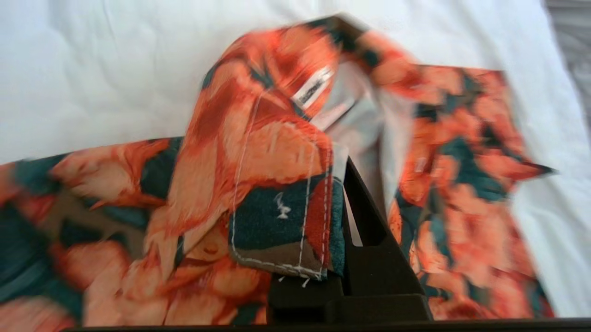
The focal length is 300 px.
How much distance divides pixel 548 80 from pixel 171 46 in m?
0.584

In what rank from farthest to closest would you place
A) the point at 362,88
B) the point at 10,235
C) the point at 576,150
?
the point at 576,150 > the point at 362,88 > the point at 10,235

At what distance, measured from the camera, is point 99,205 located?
0.711 feet

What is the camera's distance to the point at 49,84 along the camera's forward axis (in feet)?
0.778

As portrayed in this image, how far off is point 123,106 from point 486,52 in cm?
48.5

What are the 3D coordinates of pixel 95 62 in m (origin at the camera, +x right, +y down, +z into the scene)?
(-0.171, -0.091, 0.253)

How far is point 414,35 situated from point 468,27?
105mm

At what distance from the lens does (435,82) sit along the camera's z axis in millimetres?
388

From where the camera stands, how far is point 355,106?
31.8cm

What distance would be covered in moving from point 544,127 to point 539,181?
3.72 inches

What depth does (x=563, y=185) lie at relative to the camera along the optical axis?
46.9 cm

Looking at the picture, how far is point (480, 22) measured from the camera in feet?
1.460

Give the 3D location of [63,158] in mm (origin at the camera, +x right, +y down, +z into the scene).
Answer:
(-167, -7, 212)

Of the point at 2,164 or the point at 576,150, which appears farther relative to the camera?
the point at 576,150

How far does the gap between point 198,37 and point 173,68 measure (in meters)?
0.041

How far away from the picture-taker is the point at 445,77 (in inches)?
15.64

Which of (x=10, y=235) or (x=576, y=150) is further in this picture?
(x=576, y=150)

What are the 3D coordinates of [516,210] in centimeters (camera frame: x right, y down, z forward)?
(31.4, 6.0, 42.3)

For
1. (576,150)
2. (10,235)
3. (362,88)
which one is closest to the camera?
(10,235)

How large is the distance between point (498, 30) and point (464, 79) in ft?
0.435

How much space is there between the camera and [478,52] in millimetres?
436

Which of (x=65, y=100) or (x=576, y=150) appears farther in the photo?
(x=576, y=150)

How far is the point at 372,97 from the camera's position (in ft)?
1.071
